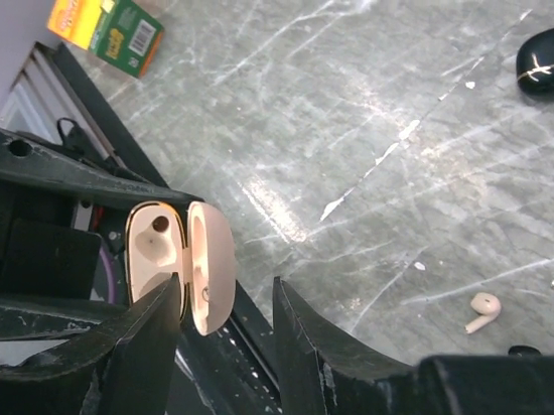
Would lining up on the pale earbud mean heading right?
Yes

What is the distance that the fingertips are from the beige charging case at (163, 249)? In mm, please.
31 mm

if the hand moves 120 mm straight ahead, does it still fall short of the pale earbud
No

Tell me the sideways distance I'd have to cover to line up with the carton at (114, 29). In mm, please.
Left 137 mm

How far off is the carton from whoever took this picture? In mm, please.
439 mm

